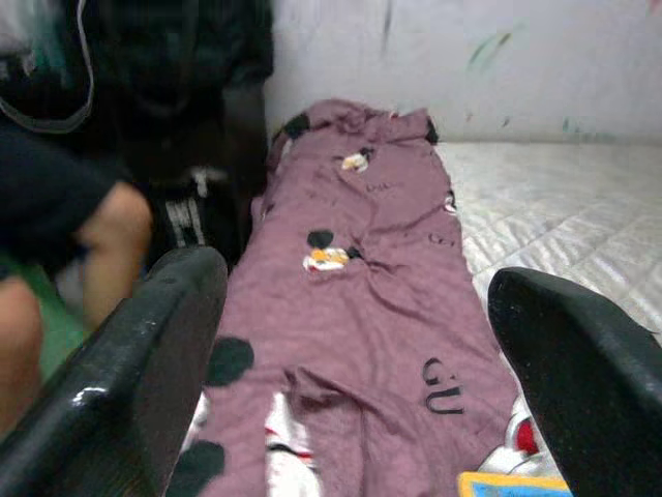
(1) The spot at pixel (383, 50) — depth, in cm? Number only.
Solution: 129.7
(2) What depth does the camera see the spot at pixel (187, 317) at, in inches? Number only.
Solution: 2.9
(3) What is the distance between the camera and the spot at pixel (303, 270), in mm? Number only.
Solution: 750
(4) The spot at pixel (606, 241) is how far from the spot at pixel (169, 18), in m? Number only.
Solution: 1.022
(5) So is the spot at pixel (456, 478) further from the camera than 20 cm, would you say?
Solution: yes
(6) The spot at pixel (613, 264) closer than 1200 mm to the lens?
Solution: yes
